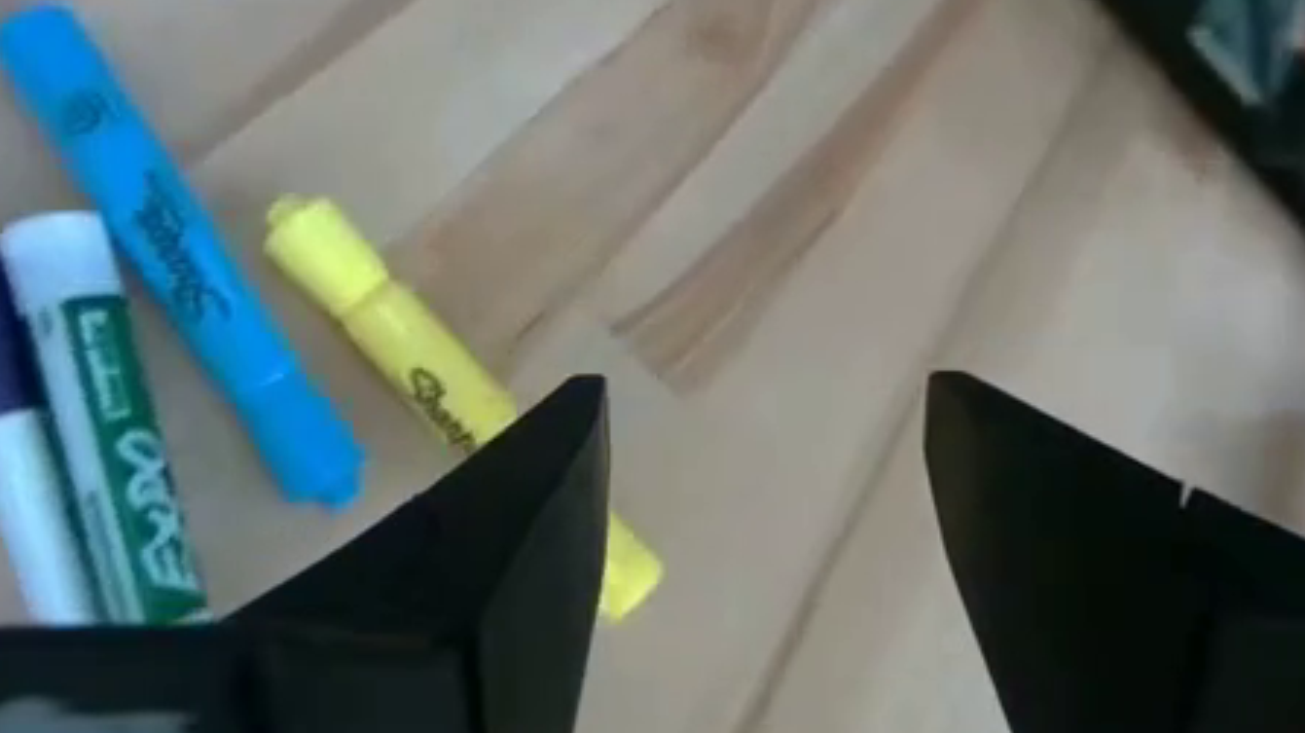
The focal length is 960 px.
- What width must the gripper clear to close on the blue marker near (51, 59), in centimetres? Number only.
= 1.6
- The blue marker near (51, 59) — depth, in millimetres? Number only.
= 191
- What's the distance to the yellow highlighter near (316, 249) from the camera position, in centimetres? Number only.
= 21.0
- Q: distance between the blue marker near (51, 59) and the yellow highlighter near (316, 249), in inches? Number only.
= 2.5
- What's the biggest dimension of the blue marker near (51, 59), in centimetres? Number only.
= 11.9
